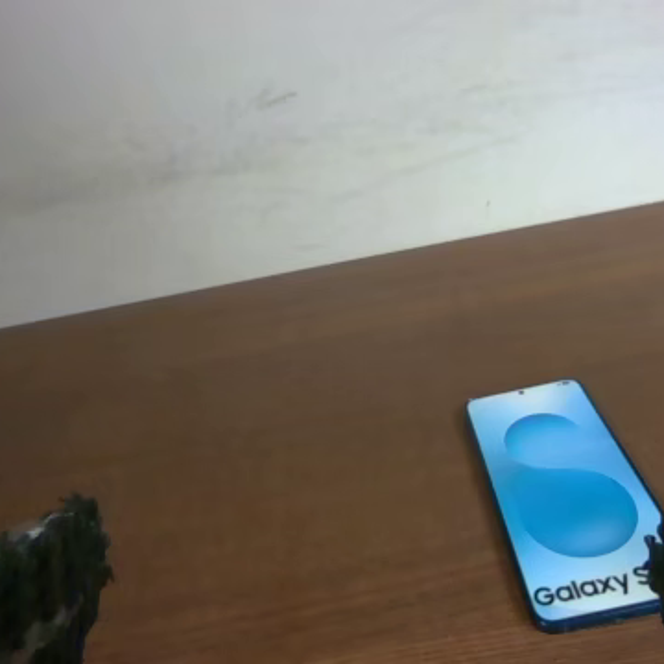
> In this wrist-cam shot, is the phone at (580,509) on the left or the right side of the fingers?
right
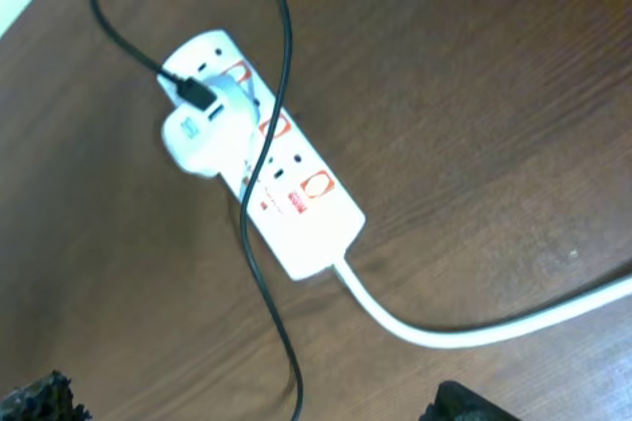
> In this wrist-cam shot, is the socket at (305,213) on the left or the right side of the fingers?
right
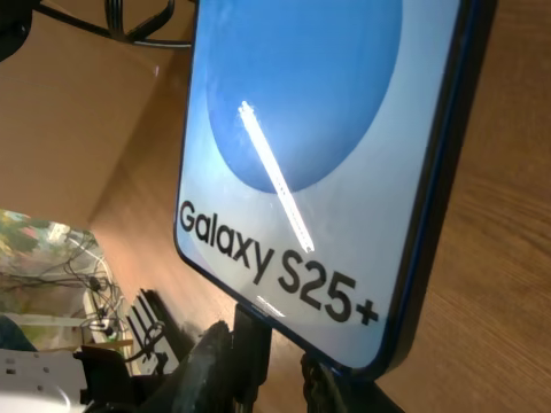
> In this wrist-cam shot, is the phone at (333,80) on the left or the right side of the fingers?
right
